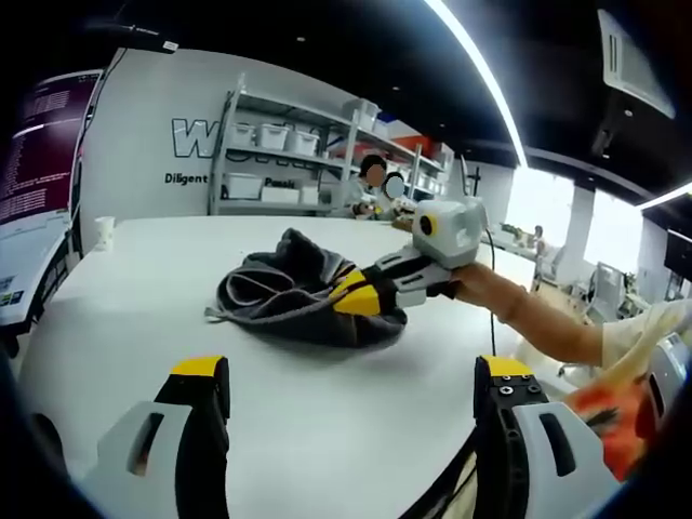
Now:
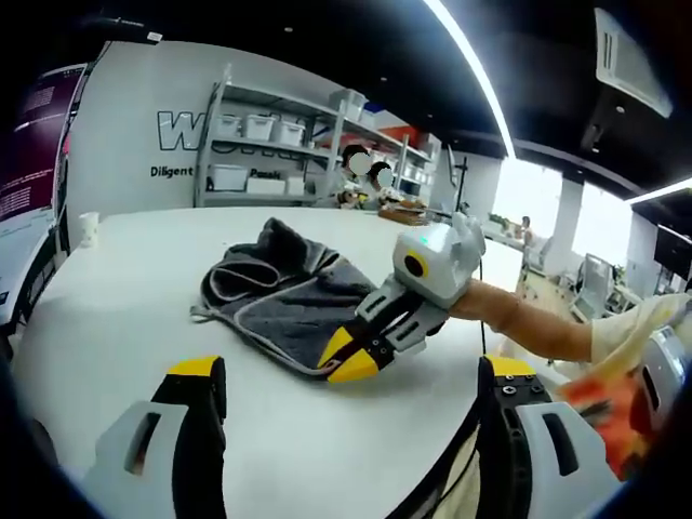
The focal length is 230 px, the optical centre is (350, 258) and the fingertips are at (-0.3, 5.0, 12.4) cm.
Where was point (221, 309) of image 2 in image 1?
[234, 312]
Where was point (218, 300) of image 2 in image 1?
[233, 304]
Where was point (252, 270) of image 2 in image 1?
[268, 278]
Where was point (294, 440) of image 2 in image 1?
[302, 440]
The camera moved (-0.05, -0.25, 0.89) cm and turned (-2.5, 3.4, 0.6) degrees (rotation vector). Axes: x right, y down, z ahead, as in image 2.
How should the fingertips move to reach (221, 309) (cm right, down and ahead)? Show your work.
Same point in image 1: (234, 312)
Lens distortion: too large to triangulate
Depth by eye: about 26.7 cm
Right of the camera: about -17.3 cm
Down from the camera: about 6.8 cm
Offset = (right, down, depth) - fingertips = (-17.3, 6.8, 26.7) - (-0.3, 5.0, 12.4) = (-17.0, 1.8, 14.3) cm
Would closing now pinch that exact spot? no
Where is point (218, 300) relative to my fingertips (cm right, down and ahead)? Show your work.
Same point in image 1: (233, 304)
Lens distortion: too large to triangulate
Depth by eye: about 28.0 cm
Right of the camera: about -18.4 cm
Down from the camera: about 5.8 cm
Offset = (right, down, depth) - fingertips = (-18.4, 5.8, 28.0) - (-0.3, 5.0, 12.4) = (-18.1, 0.8, 15.6) cm
Would closing now pinch that exact spot? no
